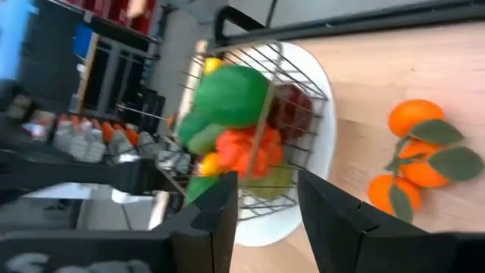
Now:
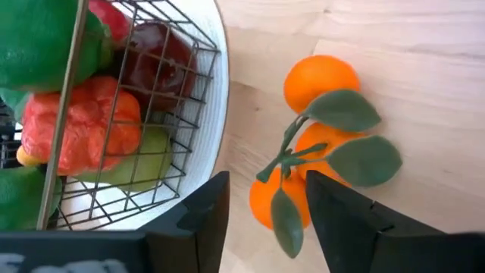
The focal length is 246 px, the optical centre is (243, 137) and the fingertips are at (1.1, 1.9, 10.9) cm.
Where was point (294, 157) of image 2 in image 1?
[405, 160]
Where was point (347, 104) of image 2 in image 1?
[438, 127]
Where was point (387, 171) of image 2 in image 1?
[474, 170]
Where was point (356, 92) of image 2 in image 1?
[444, 120]
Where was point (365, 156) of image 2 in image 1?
[456, 159]
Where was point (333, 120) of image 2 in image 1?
[430, 137]
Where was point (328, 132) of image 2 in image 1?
[425, 146]
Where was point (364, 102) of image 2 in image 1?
[450, 126]
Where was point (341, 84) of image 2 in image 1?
[432, 116]
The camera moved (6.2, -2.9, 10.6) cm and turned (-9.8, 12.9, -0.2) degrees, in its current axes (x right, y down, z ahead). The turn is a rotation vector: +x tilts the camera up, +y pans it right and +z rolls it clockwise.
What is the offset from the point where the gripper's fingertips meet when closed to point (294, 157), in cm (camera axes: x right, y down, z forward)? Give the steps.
In image 1: (405, 160)
Lens distortion: too large to triangulate
Depth ~ 13.5 cm
Right of the camera = (x - centre x) * depth / focal length = (294 - 243) * 13.5 / 246 = 2.8 cm
Down from the camera = (y - centre y) * depth / focal length = (157 - 137) * 13.5 / 246 = 1.1 cm
Offset = (right, down, depth) - fingertips = (2.8, 1.1, 13.5) - (1.1, 1.9, 10.9) = (1.7, -0.8, 2.6) cm
Between the fingers? no
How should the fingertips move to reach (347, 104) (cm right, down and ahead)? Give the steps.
In image 1: (438, 127)
Lens distortion: small, but the shift is too small to rely on once the turn is undone
Depth ~ 13.3 cm
Right of the camera = (x - centre x) * depth / focal length = (347 - 243) * 13.3 / 246 = 5.6 cm
Down from the camera = (y - centre y) * depth / focal length = (104 - 137) * 13.3 / 246 = -1.8 cm
Offset = (right, down, depth) - fingertips = (5.6, -1.8, 13.3) - (1.1, 1.9, 10.9) = (4.5, -3.7, 2.4) cm
Between the fingers? no
